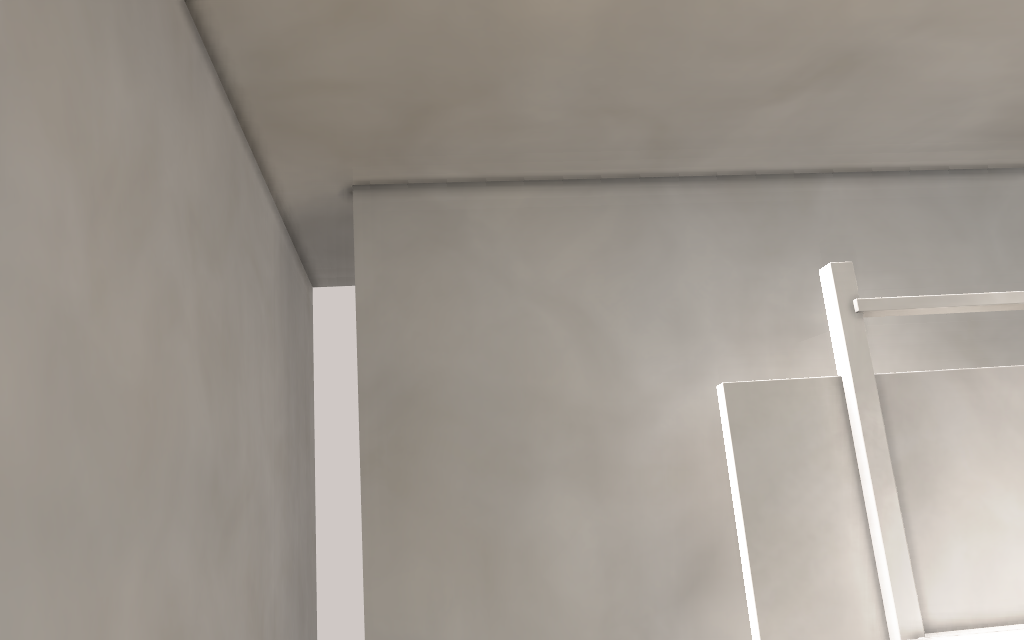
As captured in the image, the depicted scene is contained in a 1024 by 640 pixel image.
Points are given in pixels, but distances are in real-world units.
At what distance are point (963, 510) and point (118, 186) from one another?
171.8 cm

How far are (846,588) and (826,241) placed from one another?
998 mm

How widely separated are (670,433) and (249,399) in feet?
3.39

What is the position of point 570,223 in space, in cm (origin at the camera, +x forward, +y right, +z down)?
(218.7, 15.9, -26.2)

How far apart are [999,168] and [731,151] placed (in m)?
0.89

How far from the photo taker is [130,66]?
1.10 m

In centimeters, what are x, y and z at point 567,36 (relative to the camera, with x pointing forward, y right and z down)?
(157.6, 10.9, -55.5)

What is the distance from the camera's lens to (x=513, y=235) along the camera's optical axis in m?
2.16

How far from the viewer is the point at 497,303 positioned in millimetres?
2106

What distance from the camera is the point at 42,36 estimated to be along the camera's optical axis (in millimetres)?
835

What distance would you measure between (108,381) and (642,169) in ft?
5.13

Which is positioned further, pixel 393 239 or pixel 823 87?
pixel 393 239

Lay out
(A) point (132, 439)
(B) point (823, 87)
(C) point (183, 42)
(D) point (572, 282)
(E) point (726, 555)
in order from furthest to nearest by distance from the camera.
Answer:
(D) point (572, 282) → (E) point (726, 555) → (B) point (823, 87) → (C) point (183, 42) → (A) point (132, 439)

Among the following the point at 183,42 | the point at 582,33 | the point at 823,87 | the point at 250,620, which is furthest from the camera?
the point at 823,87

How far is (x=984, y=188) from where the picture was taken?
2.35m

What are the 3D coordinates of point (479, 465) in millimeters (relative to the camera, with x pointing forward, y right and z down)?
(1992, -80, 360)

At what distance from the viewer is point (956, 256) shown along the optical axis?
2.28 meters

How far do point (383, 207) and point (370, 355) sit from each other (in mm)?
404

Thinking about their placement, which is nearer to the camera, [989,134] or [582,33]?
[582,33]

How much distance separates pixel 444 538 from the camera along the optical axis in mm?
1937

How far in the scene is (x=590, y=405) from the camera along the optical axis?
2.06m

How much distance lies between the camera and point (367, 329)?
2.05 metres

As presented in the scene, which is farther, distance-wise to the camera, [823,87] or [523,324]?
[523,324]
